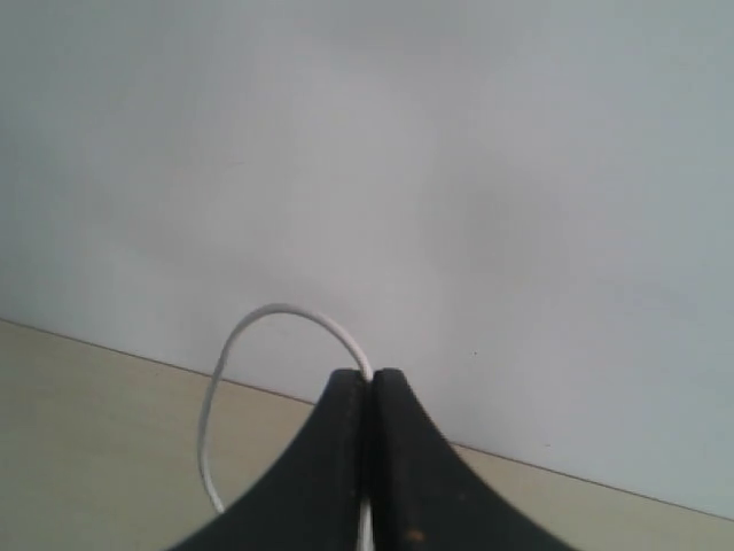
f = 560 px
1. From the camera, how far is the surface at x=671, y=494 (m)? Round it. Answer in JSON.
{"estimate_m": 0.63}
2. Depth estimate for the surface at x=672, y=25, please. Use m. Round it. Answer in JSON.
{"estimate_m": 0.37}
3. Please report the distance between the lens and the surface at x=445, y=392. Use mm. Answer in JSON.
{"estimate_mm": 660}
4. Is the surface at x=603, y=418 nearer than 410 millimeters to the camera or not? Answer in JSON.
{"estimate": false}
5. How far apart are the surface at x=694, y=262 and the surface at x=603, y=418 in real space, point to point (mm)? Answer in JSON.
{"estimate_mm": 215}
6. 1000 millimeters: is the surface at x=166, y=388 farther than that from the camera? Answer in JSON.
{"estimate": false}
